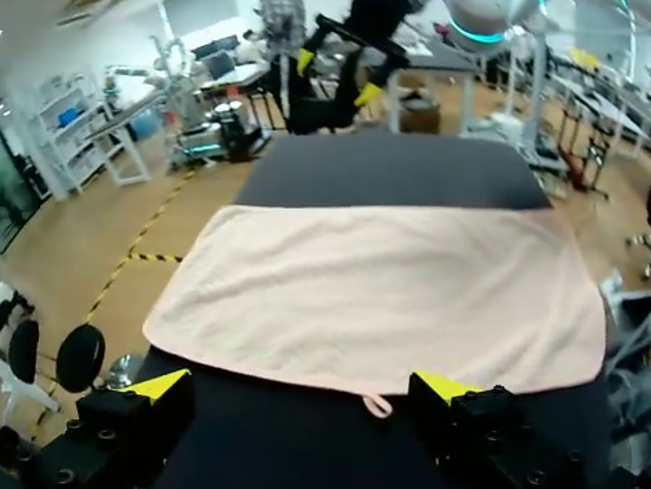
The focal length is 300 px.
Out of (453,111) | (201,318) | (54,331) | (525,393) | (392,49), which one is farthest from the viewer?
(453,111)

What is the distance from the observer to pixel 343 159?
2.162ft

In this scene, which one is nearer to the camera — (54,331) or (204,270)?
(204,270)

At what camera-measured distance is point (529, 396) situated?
9.99 inches

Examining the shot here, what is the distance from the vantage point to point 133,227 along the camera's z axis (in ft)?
6.110

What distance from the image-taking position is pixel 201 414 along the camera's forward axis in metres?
0.287

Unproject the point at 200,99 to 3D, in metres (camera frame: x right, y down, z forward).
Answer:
(-1.102, -1.355, 2.286)

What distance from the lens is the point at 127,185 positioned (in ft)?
7.897

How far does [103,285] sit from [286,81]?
6.110 ft

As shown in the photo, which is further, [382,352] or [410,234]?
[410,234]

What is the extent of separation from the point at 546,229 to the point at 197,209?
1.937 meters

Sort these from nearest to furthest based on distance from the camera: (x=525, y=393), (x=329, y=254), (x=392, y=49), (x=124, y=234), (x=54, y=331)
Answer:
(x=525, y=393), (x=392, y=49), (x=329, y=254), (x=54, y=331), (x=124, y=234)

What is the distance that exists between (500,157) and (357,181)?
1.230 feet

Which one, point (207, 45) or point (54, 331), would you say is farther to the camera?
point (207, 45)

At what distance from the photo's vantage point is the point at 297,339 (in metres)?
0.350

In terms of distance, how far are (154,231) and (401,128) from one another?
6.281ft

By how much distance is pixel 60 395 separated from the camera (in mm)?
932

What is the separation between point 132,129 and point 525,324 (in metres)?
4.449

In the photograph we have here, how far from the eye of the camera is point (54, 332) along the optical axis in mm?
1237

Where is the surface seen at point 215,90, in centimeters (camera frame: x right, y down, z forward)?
(-78.8, -117.1, 188.5)

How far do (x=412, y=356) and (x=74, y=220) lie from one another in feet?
10.674

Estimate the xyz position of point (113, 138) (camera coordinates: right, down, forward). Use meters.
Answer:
(-2.832, -1.524, 3.054)

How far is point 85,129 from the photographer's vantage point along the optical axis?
243.1cm
